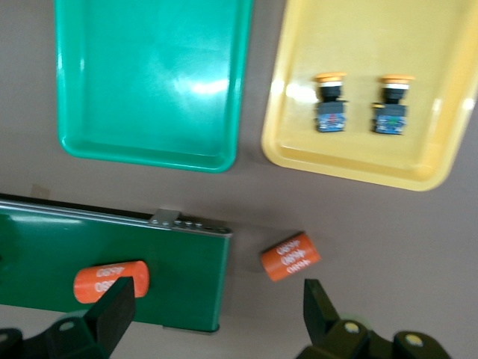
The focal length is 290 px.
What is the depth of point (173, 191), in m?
0.444
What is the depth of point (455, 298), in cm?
47.3
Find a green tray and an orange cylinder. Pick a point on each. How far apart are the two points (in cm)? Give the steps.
Green tray: pixel (150, 70), depth ≈ 40.7 cm
Orange cylinder: pixel (296, 253), depth ≈ 42.6 cm
Gap in the image plane ≈ 33.6 cm
Depth gap = 42.6 - 40.7 = 1.9 cm
Straight-line distance = sqrt(gap in the image plane^2 + depth gap^2) = sqrt(33.6^2 + 1.9^2) = 33.7 cm
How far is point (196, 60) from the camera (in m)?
0.402
